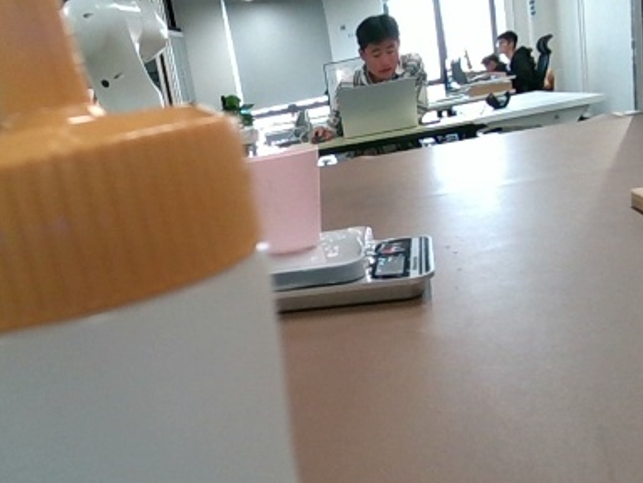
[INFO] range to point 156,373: 70 mm
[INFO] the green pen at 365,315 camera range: Not in the image
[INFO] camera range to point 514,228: 685 mm
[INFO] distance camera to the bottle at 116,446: 70 mm
